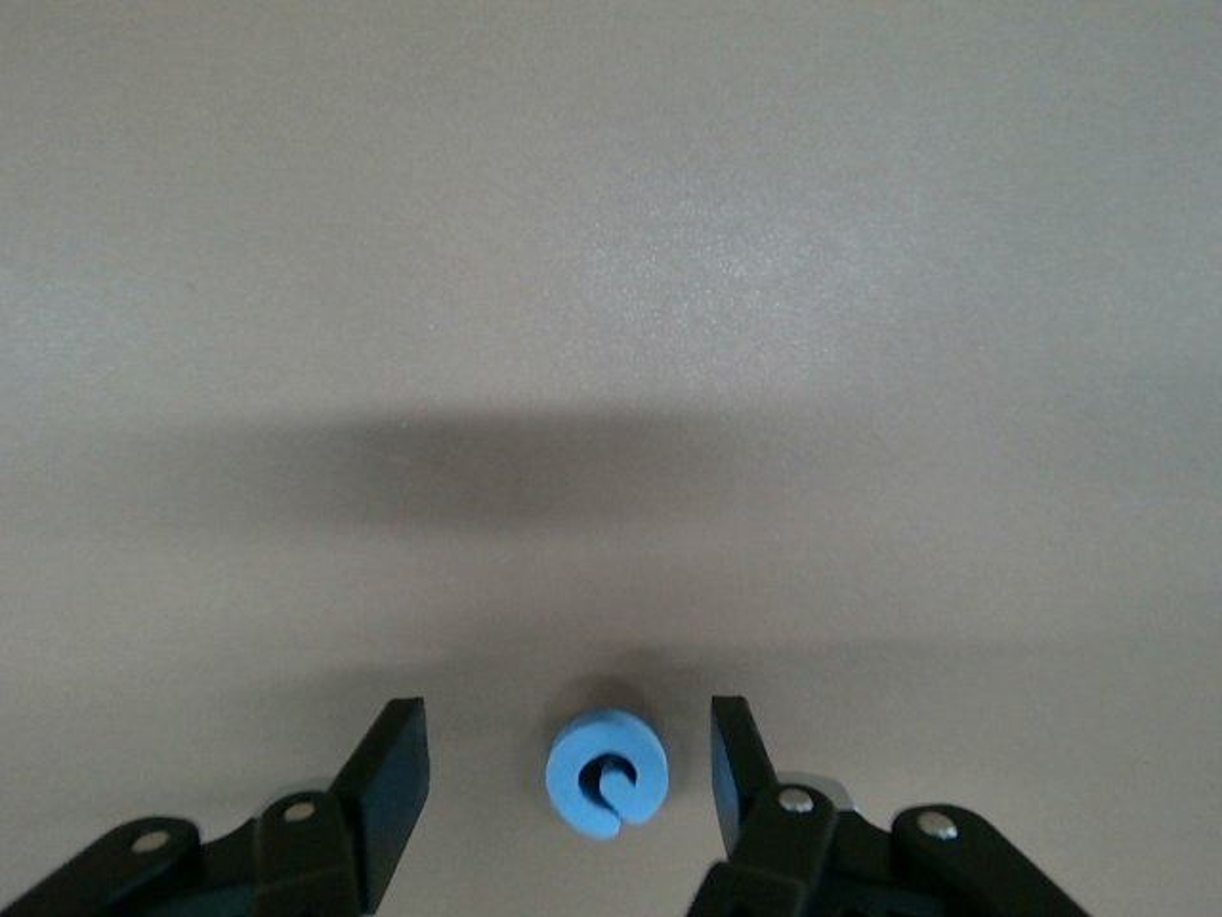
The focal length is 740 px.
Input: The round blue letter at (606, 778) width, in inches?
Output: About 1.3 in, judging by the image.
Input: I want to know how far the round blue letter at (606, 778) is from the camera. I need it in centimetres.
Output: Roughly 19.1 cm.
